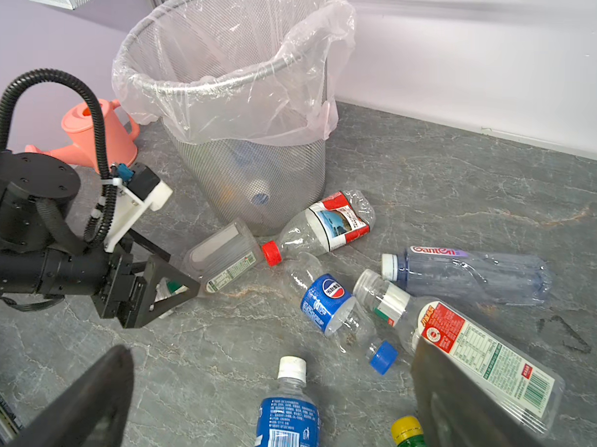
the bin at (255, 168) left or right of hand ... left
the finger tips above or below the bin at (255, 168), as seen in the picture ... below
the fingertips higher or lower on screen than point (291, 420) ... higher
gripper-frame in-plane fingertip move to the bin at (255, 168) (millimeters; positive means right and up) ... [-16, -90]
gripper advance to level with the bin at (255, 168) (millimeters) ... 311
